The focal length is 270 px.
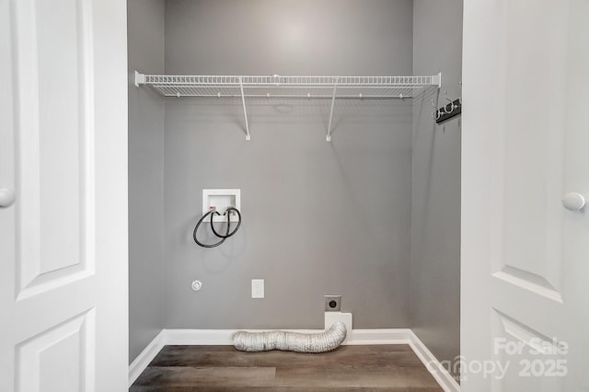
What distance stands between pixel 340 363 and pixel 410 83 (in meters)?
1.81

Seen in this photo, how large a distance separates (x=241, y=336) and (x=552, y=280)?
172 cm

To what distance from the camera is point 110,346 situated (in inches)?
33.1

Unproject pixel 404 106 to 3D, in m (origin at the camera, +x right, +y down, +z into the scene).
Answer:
(0.79, -0.64, 1.95)

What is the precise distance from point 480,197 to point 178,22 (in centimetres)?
215

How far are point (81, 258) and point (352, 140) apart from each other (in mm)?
1661

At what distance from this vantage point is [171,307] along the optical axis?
6.35 feet

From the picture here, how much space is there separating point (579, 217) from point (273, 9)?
2.06m

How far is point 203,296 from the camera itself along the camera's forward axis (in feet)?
6.35

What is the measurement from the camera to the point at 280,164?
195 centimetres

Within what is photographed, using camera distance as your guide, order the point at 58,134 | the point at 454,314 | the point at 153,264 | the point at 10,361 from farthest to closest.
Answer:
the point at 153,264 > the point at 454,314 > the point at 58,134 > the point at 10,361

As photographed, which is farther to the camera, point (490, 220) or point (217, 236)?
point (217, 236)

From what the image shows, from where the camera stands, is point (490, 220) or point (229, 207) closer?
point (490, 220)

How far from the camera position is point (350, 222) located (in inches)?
77.0

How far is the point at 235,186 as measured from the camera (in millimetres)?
1938

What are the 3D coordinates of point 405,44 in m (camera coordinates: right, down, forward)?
(0.79, -1.08, 1.93)

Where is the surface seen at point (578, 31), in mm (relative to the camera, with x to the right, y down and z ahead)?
(547, -316, 523)

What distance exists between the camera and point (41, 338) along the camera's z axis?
63 centimetres

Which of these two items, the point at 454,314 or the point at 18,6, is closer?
the point at 18,6

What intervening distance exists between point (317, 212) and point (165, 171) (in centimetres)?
113

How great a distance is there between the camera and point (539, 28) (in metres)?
0.60

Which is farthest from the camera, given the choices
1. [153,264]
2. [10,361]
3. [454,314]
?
[153,264]

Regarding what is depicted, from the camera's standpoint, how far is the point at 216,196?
6.40 ft
